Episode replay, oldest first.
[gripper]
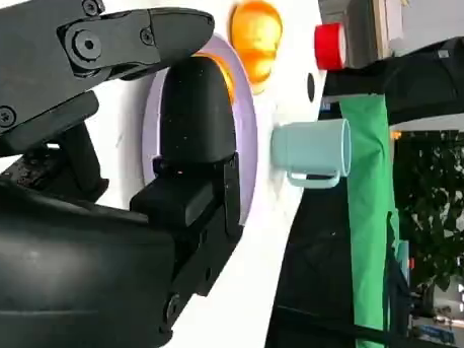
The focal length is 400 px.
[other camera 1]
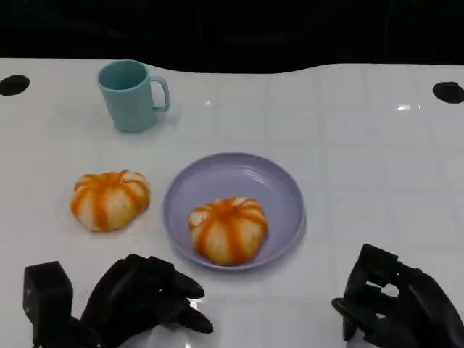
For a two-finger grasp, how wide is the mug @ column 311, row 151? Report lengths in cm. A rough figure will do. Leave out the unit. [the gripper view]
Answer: 11
